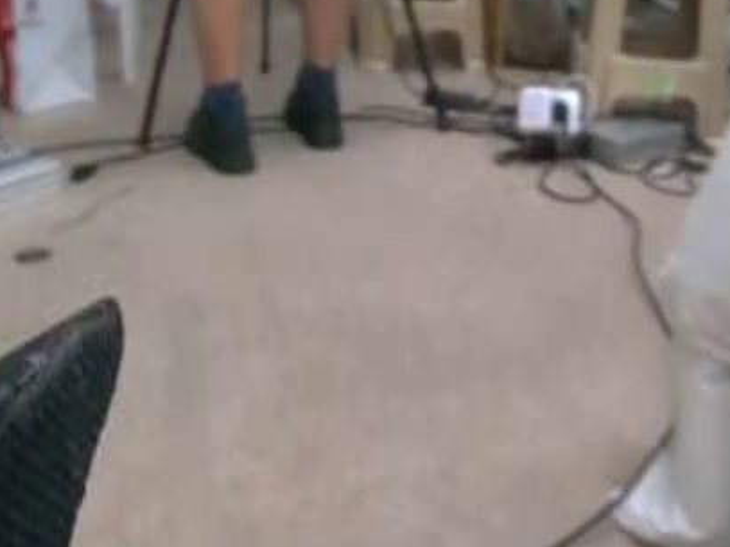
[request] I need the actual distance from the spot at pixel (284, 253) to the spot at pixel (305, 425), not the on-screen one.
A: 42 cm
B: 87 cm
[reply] A
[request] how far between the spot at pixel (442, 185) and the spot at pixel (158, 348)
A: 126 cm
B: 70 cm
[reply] B
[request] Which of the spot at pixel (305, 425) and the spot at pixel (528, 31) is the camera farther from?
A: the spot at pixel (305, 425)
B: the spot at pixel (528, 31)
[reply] B
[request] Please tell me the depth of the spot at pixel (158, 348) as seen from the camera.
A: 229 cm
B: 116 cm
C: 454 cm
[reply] B
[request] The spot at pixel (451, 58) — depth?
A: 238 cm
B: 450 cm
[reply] A
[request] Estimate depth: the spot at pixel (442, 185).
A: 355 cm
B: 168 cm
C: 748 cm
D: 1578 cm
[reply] B
